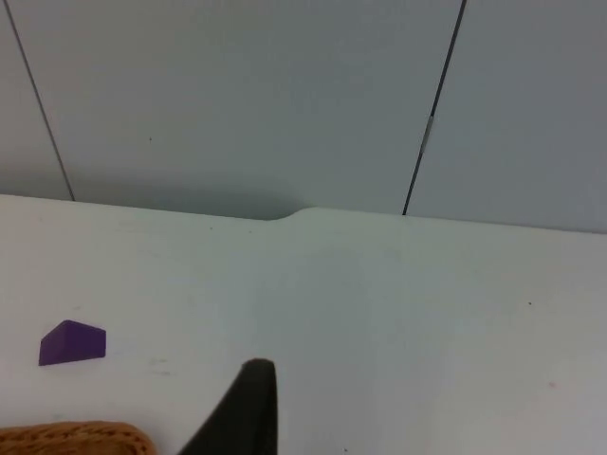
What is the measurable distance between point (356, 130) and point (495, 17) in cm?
16.9

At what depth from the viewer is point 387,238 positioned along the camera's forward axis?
2.198ft

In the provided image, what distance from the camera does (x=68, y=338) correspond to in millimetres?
535

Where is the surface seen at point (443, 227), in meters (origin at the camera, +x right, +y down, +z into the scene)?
(0.167, -0.020, 0.686)

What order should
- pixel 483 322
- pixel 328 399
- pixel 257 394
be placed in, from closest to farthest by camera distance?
1. pixel 257 394
2. pixel 328 399
3. pixel 483 322

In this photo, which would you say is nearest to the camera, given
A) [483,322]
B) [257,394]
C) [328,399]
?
[257,394]

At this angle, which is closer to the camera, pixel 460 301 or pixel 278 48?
pixel 278 48

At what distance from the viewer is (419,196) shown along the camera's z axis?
2.175 ft

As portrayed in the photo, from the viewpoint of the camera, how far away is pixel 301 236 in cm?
66.4

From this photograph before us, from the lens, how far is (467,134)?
58.8 cm

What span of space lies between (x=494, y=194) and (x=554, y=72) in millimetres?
162

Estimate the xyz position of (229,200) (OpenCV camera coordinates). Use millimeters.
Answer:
(-88, -53, 702)

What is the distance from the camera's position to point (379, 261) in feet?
2.12

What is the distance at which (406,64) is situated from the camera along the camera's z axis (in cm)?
53.3

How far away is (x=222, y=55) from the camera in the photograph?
21.50 inches

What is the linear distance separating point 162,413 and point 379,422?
0.19 metres

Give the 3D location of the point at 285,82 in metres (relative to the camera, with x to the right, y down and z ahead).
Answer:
(-0.016, -0.157, 0.562)

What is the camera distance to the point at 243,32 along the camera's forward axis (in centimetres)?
52.5

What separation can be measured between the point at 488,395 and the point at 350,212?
262 mm

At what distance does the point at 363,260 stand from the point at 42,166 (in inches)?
15.47

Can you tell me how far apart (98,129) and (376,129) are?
0.30 meters

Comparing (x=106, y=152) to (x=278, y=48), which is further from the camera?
(x=106, y=152)

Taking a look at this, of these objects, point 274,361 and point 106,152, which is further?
point 106,152
